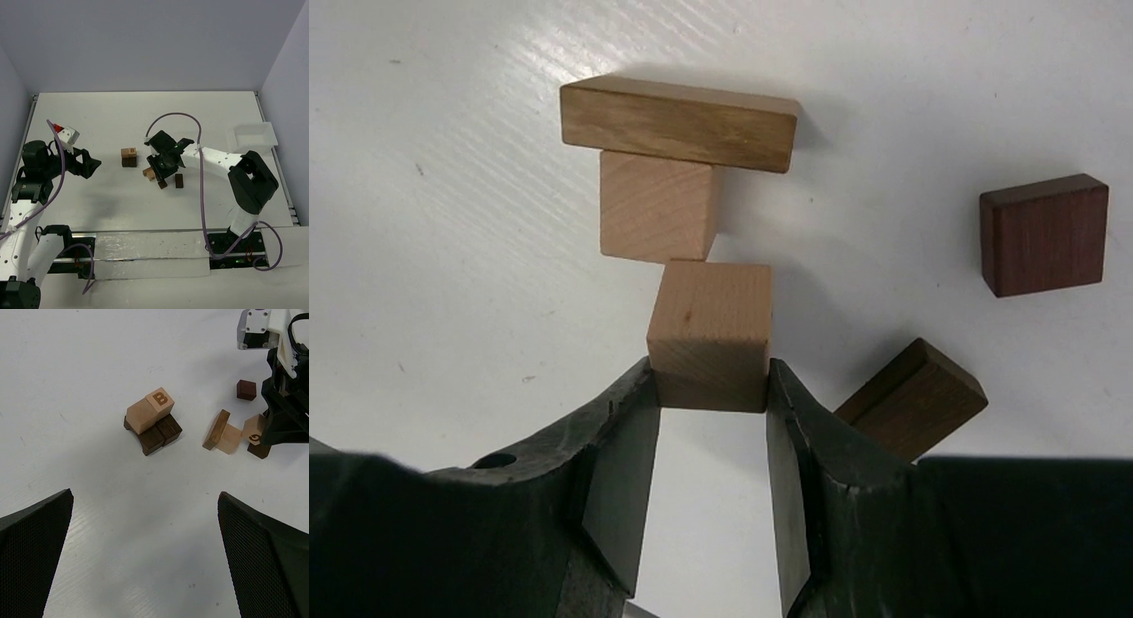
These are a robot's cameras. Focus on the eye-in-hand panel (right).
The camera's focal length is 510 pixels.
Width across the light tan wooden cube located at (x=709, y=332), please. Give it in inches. About 1.2 in across.
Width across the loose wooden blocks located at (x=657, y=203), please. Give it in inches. About 1.3 in across.
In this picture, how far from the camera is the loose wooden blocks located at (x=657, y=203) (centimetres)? The camera is 13.7 cm from the loose wooden blocks located at (x=657, y=203).
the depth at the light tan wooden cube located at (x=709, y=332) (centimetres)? Depth: 12.4 cm.
